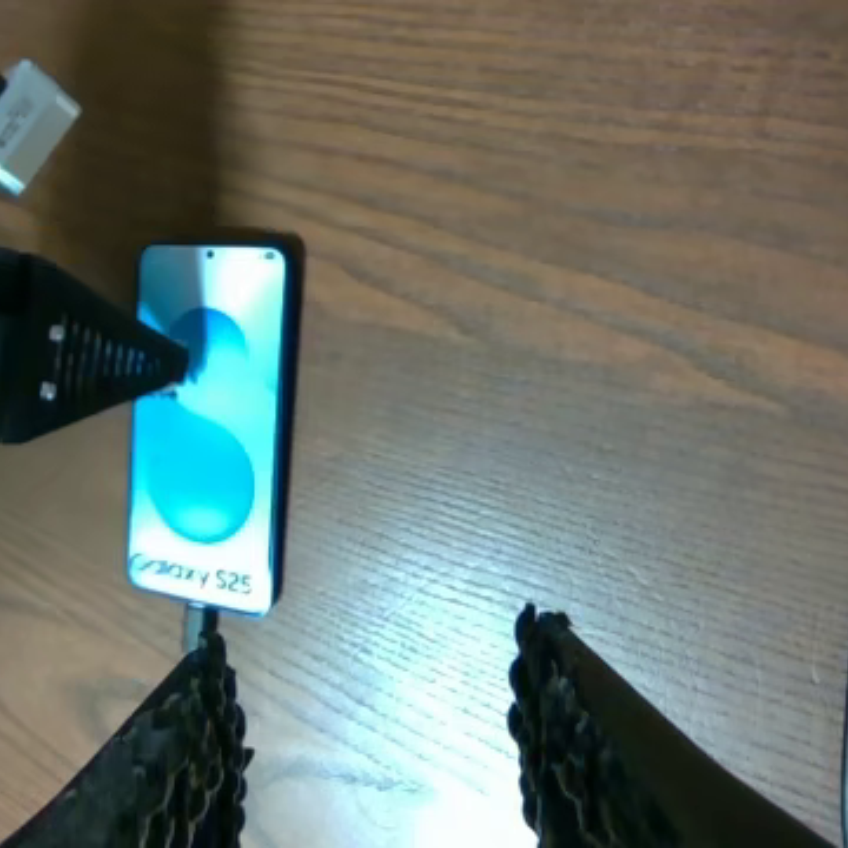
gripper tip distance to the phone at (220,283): 253 mm.
